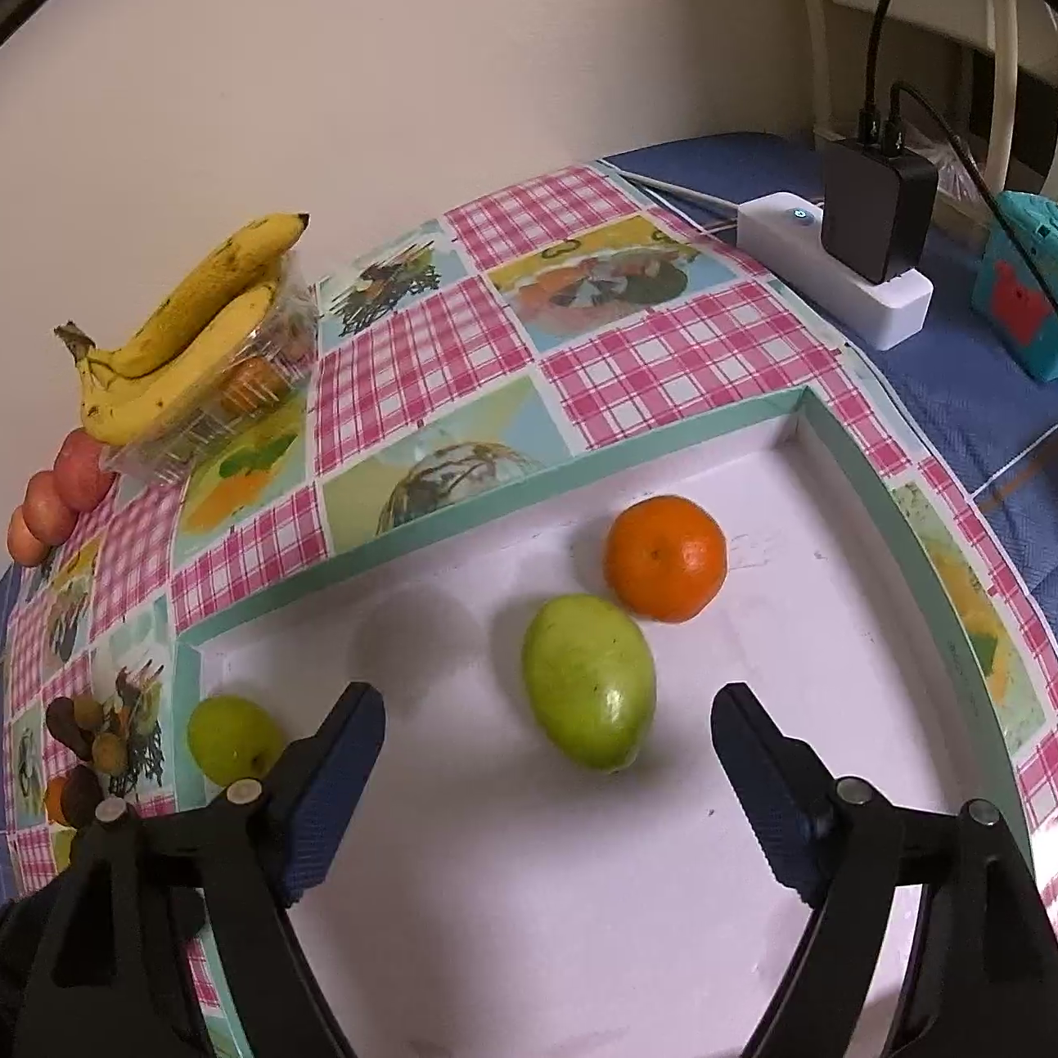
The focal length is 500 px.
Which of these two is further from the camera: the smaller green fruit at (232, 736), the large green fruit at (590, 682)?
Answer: The smaller green fruit is further.
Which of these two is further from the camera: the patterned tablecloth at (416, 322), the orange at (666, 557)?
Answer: The patterned tablecloth is further.
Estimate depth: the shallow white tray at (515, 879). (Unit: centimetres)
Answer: Estimated at 14.1 cm.
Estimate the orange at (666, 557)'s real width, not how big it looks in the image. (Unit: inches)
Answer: About 1.5 in.
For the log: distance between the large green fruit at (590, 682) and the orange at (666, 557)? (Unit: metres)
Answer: Straight line: 0.042 m.
